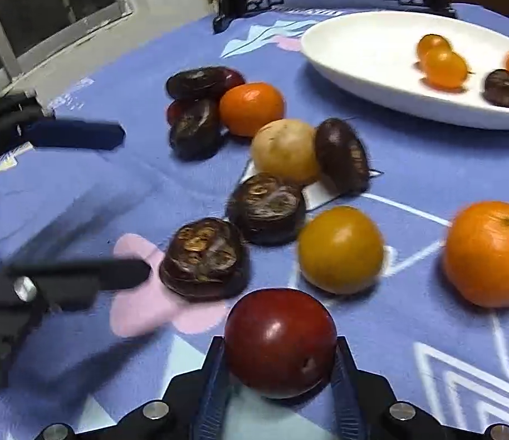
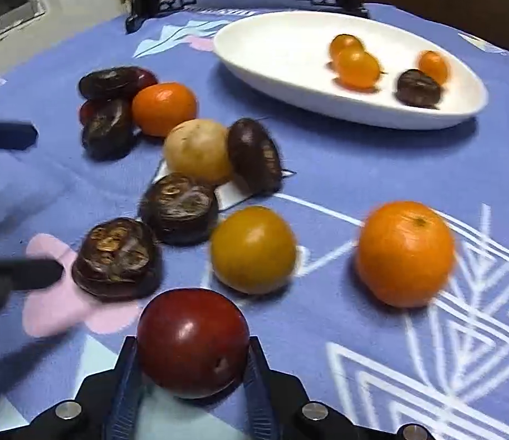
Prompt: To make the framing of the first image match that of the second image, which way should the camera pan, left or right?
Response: right

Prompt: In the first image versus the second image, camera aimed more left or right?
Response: left

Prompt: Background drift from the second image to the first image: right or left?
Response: right

